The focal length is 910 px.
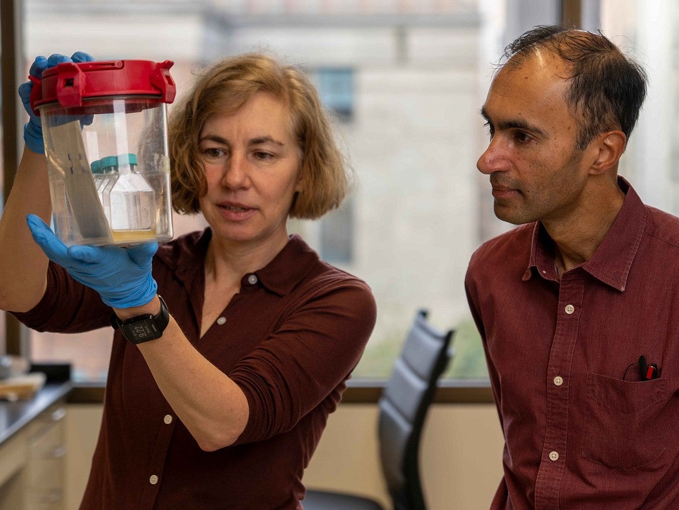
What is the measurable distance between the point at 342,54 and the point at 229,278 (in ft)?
5.59

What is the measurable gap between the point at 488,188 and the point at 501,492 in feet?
5.56

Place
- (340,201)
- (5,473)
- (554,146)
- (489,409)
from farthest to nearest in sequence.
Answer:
(489,409), (5,473), (340,201), (554,146)

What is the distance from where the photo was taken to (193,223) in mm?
2965

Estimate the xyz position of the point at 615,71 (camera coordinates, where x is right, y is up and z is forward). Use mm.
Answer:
(391, 259, 1277)

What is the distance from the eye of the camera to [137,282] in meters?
1.05

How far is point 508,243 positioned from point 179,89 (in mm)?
1659

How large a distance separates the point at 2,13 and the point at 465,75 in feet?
4.83

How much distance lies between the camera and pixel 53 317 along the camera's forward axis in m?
1.36

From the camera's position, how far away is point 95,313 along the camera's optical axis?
4.62 ft

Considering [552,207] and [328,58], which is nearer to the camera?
[552,207]

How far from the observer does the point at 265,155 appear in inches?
54.7

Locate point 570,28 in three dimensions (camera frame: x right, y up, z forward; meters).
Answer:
(0.34, 0.33, 1.33)

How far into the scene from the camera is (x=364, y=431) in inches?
112

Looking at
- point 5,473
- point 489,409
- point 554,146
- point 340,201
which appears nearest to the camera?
point 554,146

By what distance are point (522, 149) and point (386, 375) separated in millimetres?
1828

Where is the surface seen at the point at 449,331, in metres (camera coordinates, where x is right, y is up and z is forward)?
(0.28, -0.20, 2.34)

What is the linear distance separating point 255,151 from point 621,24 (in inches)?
75.8

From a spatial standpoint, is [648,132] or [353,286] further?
[648,132]

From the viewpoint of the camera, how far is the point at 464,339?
3.00 metres

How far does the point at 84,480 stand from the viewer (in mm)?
2863

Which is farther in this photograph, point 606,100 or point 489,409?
point 489,409

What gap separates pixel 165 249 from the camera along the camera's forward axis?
1494 millimetres
